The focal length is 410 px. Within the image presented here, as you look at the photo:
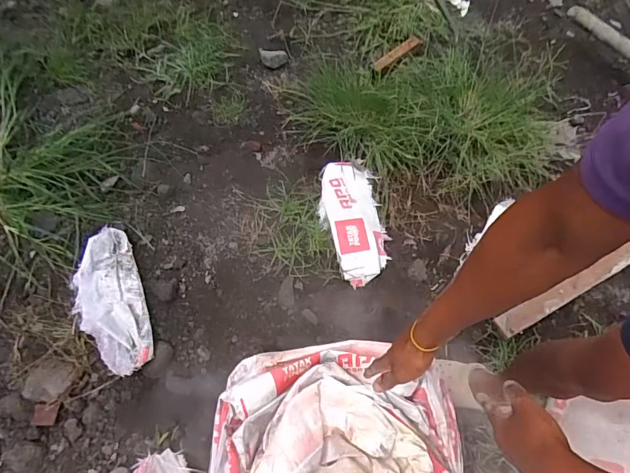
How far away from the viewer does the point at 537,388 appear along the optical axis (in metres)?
0.814

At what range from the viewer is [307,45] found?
150.8 cm

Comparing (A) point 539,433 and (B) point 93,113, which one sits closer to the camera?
(A) point 539,433

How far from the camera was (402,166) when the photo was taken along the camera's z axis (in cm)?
126.1

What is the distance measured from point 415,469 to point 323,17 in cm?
153.1

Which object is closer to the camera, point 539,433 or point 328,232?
point 539,433

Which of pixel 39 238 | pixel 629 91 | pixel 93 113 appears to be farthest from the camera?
pixel 629 91

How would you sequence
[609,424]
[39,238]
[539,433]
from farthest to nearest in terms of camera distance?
[39,238] > [609,424] > [539,433]

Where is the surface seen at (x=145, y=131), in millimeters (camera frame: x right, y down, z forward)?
(-541, -333, 1313)

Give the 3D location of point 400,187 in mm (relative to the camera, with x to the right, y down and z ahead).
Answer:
(266, -152, 1285)

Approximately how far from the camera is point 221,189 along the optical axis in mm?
1268

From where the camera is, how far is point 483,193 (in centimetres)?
123.4

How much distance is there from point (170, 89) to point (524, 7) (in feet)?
4.463

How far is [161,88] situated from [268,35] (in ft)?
1.562

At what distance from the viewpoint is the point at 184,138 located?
1306 mm

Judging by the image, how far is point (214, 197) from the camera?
49.35 inches

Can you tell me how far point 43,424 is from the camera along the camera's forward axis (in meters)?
0.961

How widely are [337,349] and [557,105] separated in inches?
45.38

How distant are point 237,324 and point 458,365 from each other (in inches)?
23.20

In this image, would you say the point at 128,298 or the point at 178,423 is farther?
the point at 128,298

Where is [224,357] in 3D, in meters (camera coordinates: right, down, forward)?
(-0.232, 0.309, 1.050)

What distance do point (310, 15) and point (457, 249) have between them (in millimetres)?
1061

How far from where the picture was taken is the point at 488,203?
1.258 metres
